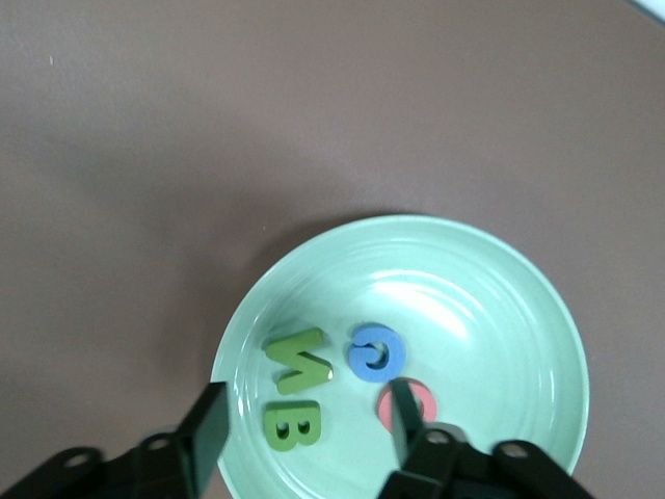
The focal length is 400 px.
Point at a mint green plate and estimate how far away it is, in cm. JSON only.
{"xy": [485, 327], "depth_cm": 21.9}
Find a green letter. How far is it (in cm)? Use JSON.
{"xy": [313, 371], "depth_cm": 21.6}
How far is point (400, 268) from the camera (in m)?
0.214
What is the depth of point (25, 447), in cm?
22.1
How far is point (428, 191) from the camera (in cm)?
22.1
